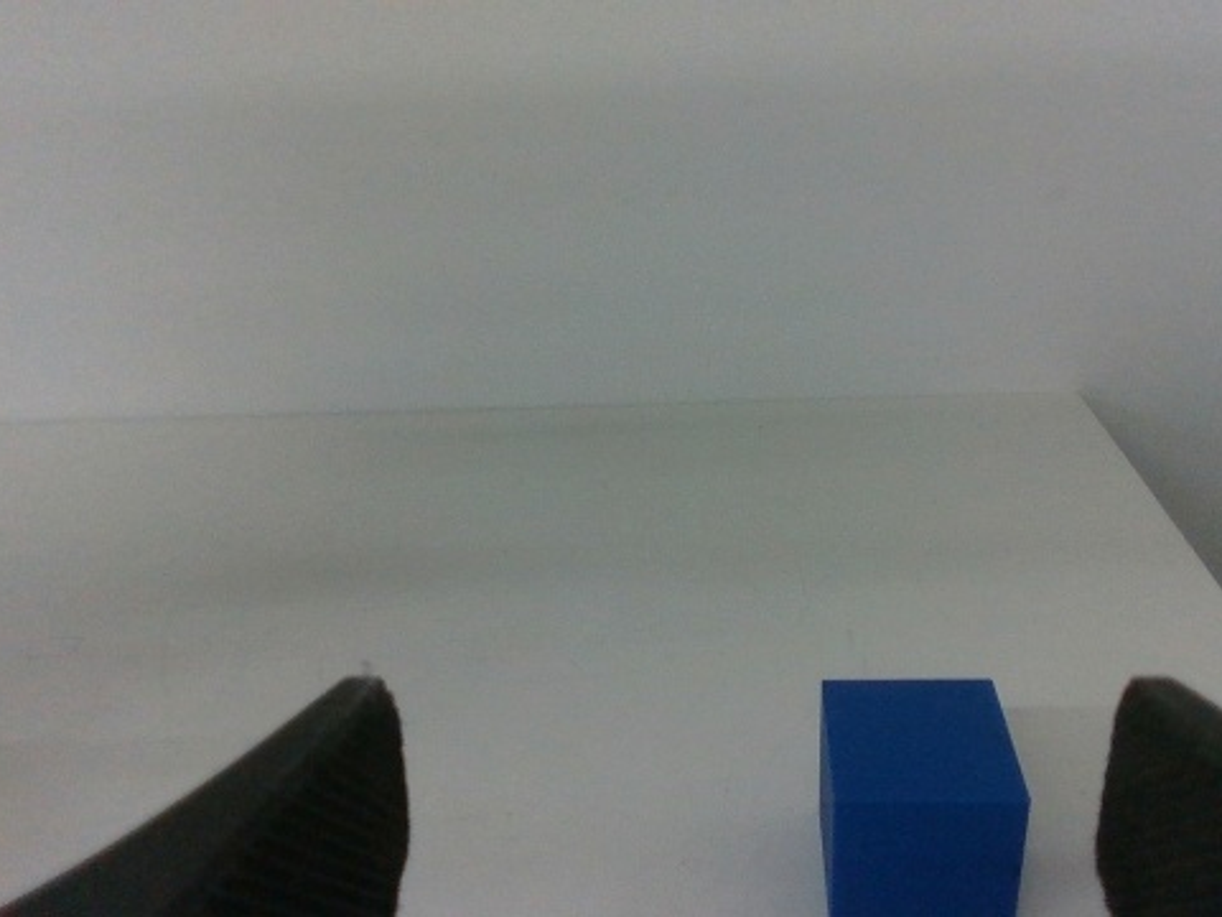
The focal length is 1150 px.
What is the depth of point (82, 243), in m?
0.61
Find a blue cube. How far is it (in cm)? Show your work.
Location: (927, 803)
Endpoints: (821, 798), (1027, 798)
Apparent span = 1027 − 821 = 206 px
Actual span ≈ 5.2 cm
Distance from the camera = focal length × actual span / apparent span = 1150 × 5.2 / 206 = 29.0 cm
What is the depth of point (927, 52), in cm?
56.4
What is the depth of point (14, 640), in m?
0.46
